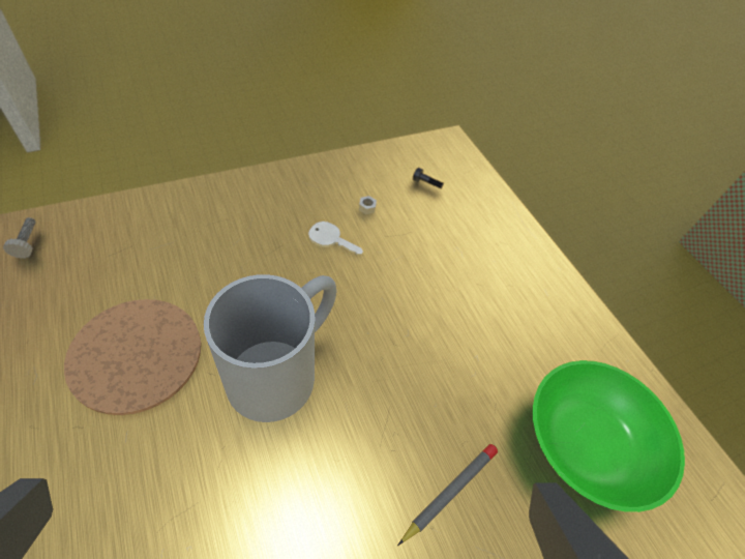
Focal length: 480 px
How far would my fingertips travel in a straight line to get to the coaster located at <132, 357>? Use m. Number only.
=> 0.311
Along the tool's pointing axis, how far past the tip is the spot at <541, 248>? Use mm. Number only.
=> 378
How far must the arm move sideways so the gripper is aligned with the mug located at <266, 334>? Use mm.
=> left by 60
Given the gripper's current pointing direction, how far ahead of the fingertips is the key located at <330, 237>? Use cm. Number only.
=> 36.3
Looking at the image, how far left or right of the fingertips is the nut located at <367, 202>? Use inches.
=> right by 0.8
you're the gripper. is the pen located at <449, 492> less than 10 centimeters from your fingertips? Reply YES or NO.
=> NO.
